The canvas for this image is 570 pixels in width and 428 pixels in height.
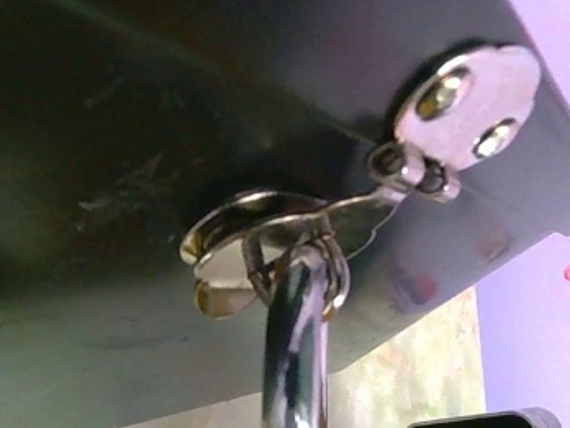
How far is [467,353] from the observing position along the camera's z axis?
542 mm

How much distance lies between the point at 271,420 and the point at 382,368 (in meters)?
0.338

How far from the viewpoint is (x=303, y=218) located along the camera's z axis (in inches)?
2.82

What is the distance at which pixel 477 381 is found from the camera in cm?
55.9

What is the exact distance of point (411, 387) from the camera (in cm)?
42.3

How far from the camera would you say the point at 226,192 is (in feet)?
0.218

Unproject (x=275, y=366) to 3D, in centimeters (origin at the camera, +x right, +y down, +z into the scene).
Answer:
(-0.1, 1.5, 6.2)

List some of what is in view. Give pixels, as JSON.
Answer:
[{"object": "latch ring", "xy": [269, 248]}]

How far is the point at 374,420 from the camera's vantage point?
1.201 ft

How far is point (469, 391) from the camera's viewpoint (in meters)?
0.529

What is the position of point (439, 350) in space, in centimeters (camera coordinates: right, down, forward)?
(11.8, 10.4, 48.5)

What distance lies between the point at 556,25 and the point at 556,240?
0.769 ft

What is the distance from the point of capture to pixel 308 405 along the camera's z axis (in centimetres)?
6.3
